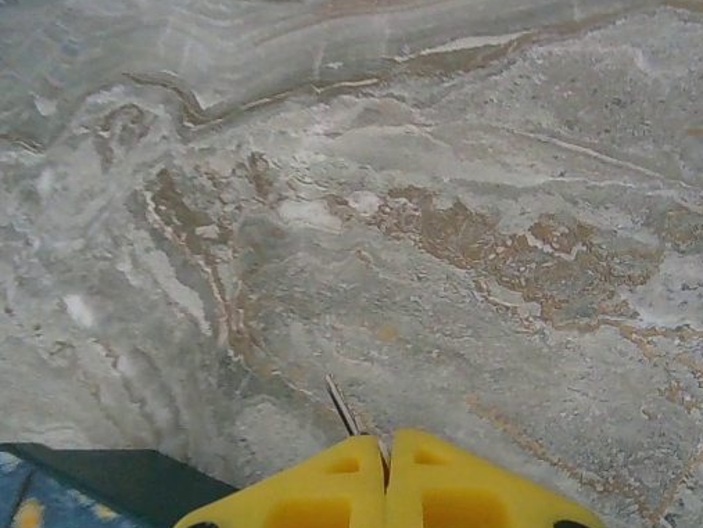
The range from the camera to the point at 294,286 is 0.265 m.
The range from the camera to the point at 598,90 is 0.226 m.
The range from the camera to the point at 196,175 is 0.318 m.
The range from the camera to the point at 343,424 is 0.233 m.
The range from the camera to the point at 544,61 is 0.242 m.
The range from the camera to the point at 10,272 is 0.367 m.
